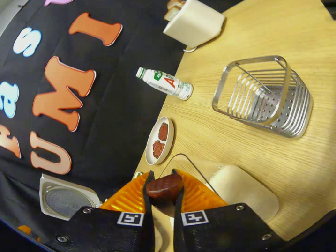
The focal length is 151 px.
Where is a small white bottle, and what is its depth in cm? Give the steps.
Position in the image: (164, 82)
Edge pixels: (137, 71), (191, 94)
Apparent size = √((191 - 137)² + (94 - 71)²) = 59 px
True size ≈ 18.3 cm
Distance from the camera = focal length × true size / apparent size = 151 × 18.3 / 59 = 46.8 cm
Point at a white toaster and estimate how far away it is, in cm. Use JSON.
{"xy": [193, 22], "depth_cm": 37.0}
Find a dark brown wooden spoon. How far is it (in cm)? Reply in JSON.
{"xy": [164, 187], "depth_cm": 9.4}
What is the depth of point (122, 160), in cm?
81.5
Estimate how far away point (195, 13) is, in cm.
35.5
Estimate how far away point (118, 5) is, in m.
0.656
